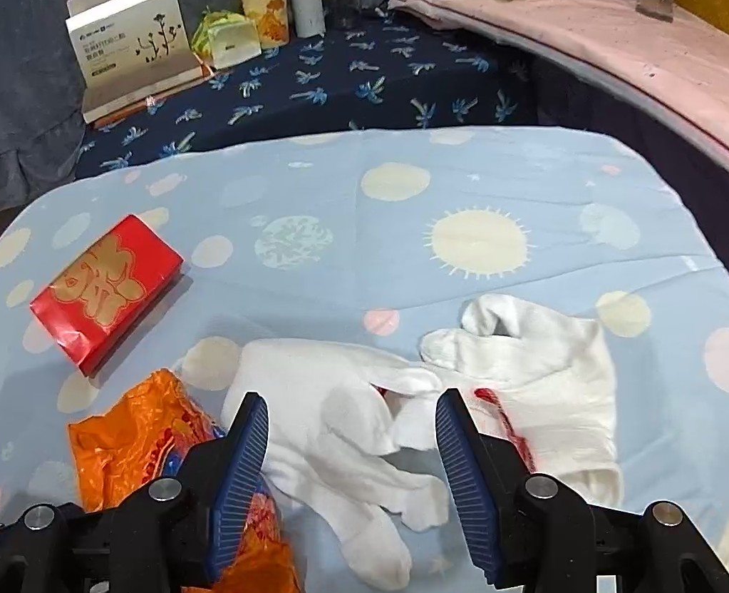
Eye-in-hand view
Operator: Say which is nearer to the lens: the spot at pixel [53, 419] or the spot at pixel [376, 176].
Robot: spot at pixel [53, 419]
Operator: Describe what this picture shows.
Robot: A two-fingered gripper hovers over a table with a light blue patterned cloth, on which lie white gloves, a crumpled orange wrapper and a red packet with a gold design, with more items on a dark palm-print cloth behind.
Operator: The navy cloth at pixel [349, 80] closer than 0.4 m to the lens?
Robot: No.
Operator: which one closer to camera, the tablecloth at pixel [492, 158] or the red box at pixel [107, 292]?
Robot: red box
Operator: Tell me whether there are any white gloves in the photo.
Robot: Yes, there are white gloves lying on the table.
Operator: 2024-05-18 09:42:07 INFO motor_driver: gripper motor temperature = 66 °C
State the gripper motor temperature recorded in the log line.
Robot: The gripper motor temperature recorded is 66 °C.
